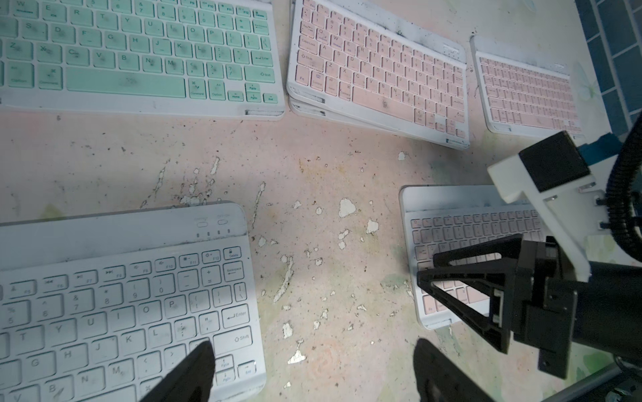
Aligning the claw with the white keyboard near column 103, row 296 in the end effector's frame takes 15.6 centimetres to the left and 4.0 centimetres down.
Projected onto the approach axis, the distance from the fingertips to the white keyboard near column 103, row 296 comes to 5.8 centimetres.
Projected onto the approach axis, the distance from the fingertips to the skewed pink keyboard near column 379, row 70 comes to 24.1 centimetres.
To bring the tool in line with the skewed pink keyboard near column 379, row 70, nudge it right.
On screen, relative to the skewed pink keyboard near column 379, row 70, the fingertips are lower.
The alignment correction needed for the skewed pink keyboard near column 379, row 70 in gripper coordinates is 7.4 centimetres to the right and 10.4 centimetres up.
